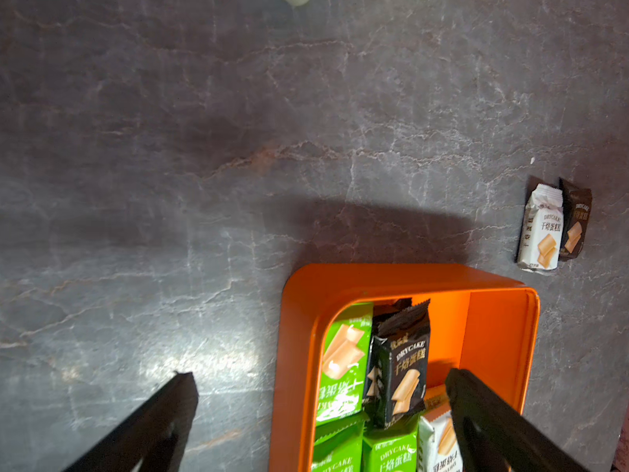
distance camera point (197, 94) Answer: approximately 14.3 cm
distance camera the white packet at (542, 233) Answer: approximately 26.2 cm
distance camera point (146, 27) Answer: approximately 13.1 cm
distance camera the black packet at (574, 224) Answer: approximately 28.4 cm
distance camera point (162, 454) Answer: approximately 8.2 cm
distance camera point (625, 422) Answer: approximately 48.7 cm
